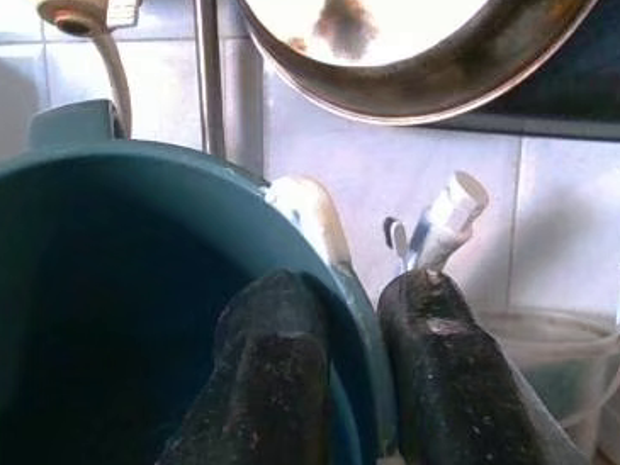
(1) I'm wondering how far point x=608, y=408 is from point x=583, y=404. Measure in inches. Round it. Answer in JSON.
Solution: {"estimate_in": 2}
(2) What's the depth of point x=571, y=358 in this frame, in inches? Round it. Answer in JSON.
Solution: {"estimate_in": 15}
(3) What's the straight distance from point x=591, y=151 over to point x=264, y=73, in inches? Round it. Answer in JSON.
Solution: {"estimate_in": 9}
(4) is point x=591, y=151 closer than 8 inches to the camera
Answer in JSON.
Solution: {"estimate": false}
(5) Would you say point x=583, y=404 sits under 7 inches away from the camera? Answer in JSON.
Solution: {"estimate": false}
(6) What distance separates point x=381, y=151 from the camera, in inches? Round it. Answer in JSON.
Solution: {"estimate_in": 20}
